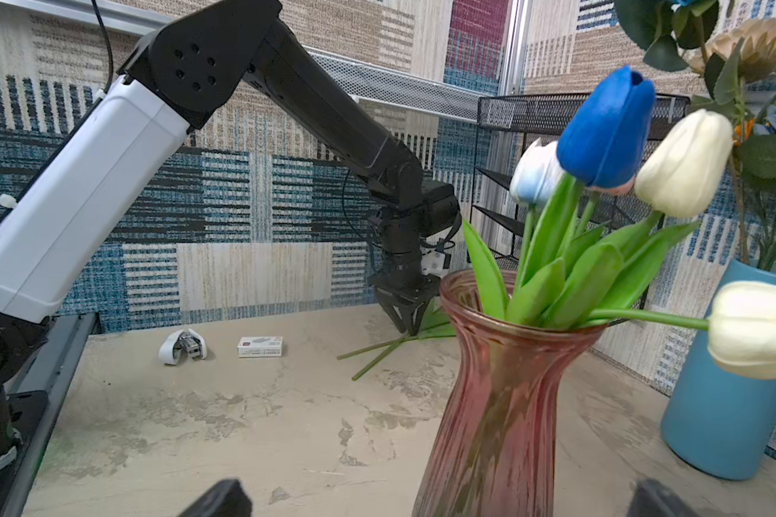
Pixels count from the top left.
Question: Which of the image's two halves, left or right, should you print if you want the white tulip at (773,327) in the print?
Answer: Right.

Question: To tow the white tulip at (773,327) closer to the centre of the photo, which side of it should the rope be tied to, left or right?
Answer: Left.

